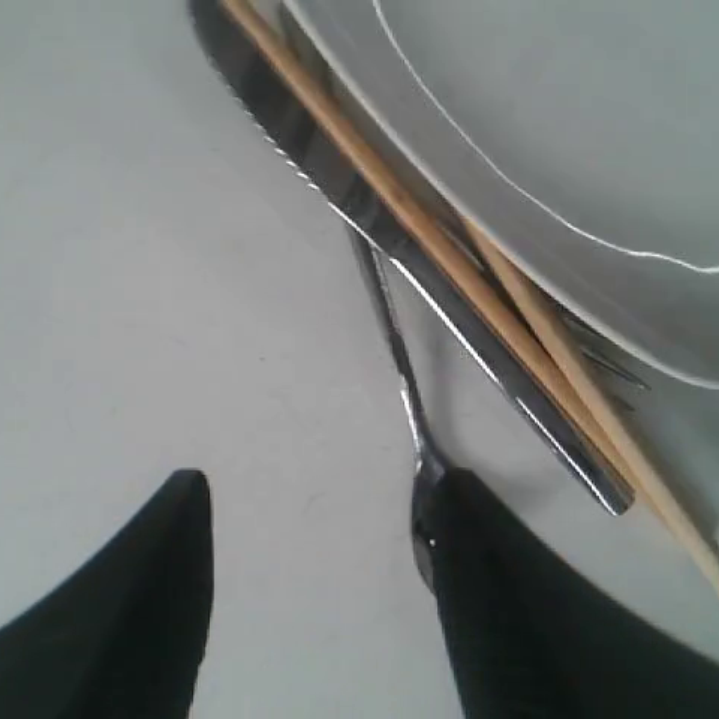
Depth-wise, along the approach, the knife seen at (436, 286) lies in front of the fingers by 11.9 centimeters.
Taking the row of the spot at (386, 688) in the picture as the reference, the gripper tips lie above it.
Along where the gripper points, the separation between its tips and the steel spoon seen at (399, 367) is 11.0 centimeters.
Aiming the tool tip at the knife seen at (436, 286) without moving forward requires 3.7 centimeters right and 0.3 centimeters up.
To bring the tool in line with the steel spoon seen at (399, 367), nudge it right.
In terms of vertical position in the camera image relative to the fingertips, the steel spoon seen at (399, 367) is further up.
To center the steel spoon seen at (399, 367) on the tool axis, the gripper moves 2.5 centimeters right and 2.1 centimeters down.
